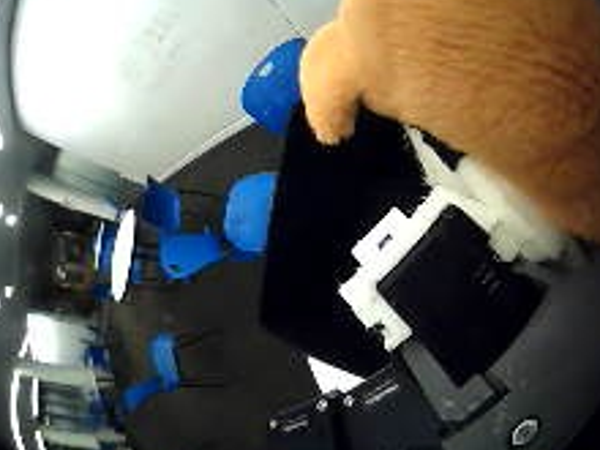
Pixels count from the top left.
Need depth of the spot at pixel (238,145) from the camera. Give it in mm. 2209 millimeters.
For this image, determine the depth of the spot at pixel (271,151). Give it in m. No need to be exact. 1.86 meters.
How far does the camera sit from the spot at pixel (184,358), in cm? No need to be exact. 191 centimeters.
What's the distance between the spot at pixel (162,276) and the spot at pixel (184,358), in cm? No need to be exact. 116 centimeters.
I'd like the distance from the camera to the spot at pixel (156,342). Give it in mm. 1478 millimeters.
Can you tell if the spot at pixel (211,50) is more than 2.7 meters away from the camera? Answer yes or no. No.
